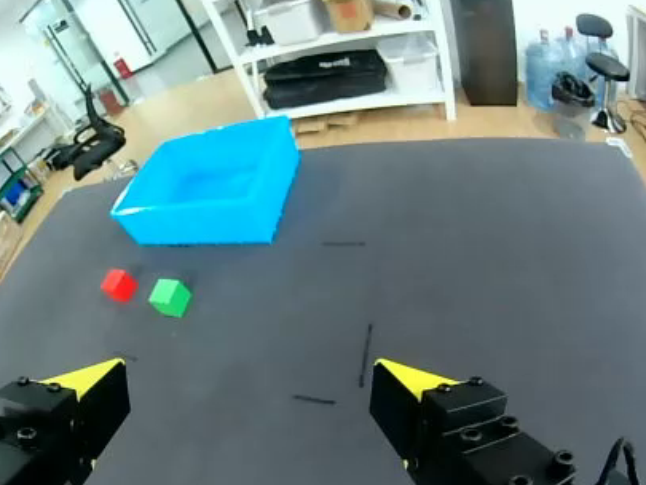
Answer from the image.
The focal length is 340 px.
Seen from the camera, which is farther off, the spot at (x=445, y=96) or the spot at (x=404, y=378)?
The spot at (x=445, y=96).

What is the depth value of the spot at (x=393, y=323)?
0.28 m.

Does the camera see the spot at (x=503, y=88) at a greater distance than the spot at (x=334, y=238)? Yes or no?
Yes.

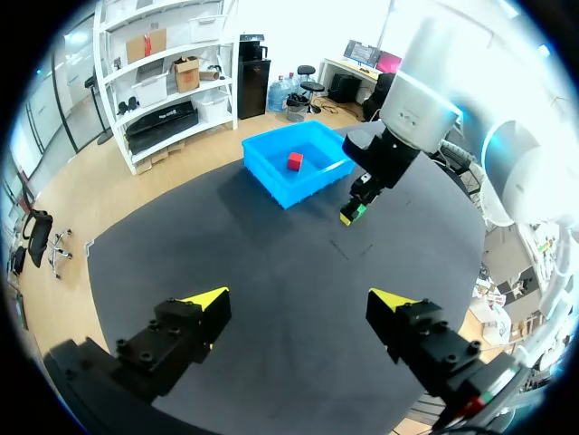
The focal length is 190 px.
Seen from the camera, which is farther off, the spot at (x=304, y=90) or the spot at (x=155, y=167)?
The spot at (x=304, y=90).

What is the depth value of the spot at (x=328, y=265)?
0.33 m.

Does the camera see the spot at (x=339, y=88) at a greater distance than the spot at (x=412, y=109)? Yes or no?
Yes.

